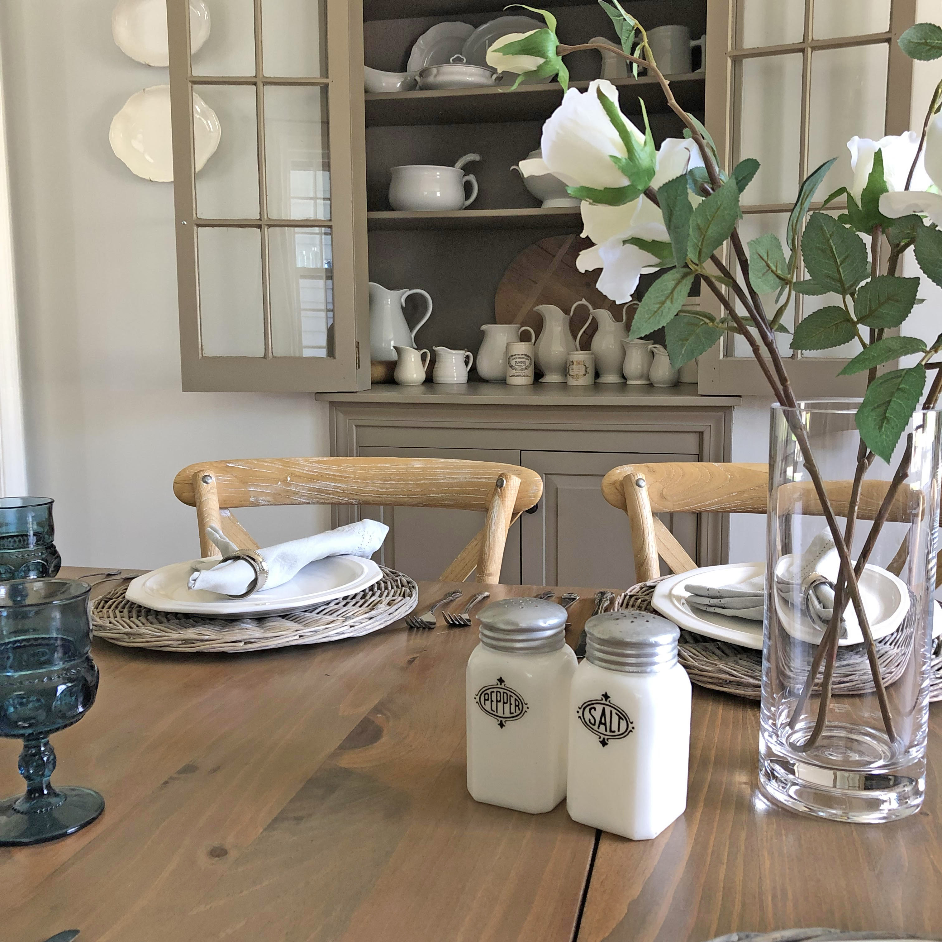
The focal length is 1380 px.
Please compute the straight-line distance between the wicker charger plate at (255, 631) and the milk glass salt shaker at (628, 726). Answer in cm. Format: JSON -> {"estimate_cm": 43.5}
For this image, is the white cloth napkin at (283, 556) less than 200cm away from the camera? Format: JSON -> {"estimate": true}
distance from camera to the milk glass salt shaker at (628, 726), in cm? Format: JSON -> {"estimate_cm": 90.2}
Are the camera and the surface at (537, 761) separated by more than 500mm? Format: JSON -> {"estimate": true}
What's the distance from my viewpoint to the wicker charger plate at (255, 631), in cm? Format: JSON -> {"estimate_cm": 122.3}
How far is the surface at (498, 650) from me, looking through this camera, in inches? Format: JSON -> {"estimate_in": 36.9}
